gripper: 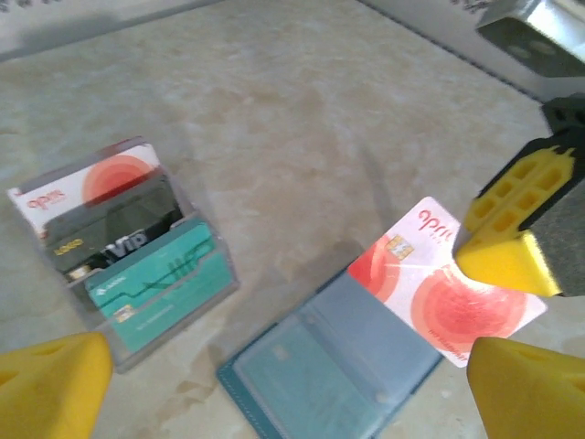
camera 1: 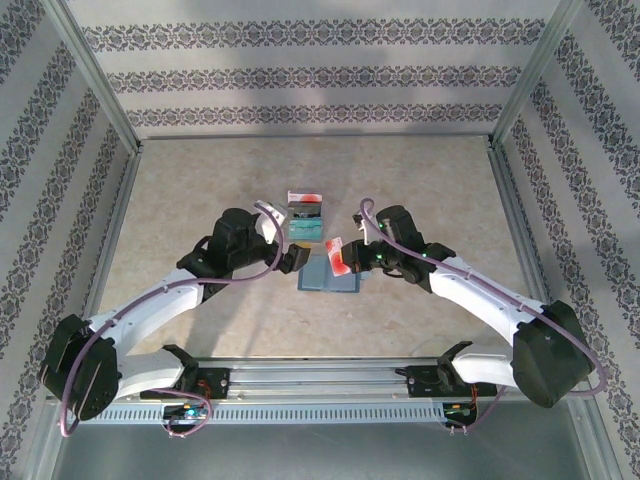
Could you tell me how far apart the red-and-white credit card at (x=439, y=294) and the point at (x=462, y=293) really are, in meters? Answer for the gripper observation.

0.011 meters.

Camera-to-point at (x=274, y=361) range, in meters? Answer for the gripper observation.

0.253 meters.

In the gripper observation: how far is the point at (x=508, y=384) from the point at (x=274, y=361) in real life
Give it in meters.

0.194 meters.

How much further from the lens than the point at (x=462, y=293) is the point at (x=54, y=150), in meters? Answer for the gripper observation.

0.172 meters.

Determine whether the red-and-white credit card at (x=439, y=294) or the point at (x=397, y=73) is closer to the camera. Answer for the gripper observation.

The red-and-white credit card at (x=439, y=294).

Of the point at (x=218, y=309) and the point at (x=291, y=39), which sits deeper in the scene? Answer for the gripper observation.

The point at (x=291, y=39).

